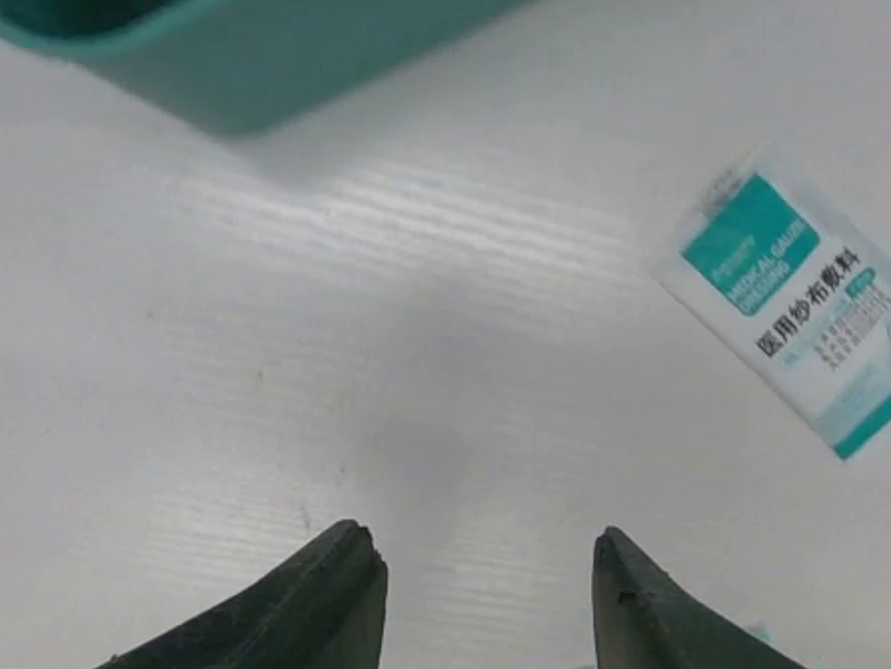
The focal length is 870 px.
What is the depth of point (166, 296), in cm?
27.3
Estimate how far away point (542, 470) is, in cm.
29.2
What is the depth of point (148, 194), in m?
0.27
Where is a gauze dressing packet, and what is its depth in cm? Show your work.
Position in the image: (778, 272)
Opposite edges: (746, 363), (864, 237)
Size in pixels = sqrt((864 - 746)^2 + (363 - 237)^2) = 173 px
Physical size ≈ 5.7 cm
Distance = focal length * physical size / size in pixels = 870 * 5.7 / 173 = 28.7 cm
